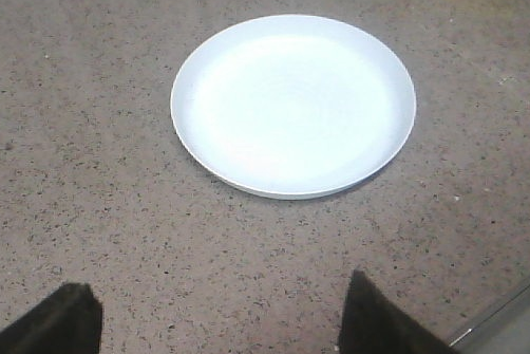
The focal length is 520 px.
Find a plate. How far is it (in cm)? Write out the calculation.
Location: (294, 106)
Endpoints: (171, 107), (415, 107)
Size in pixels = 415 - 171 = 244 px
Actual size ≈ 18.1 cm
Depth = focal length × actual size / size in pixels = 520 × 18.1 / 244 = 38.6 cm
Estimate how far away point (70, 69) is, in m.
0.454
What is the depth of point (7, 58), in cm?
46.7
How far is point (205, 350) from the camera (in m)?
0.312
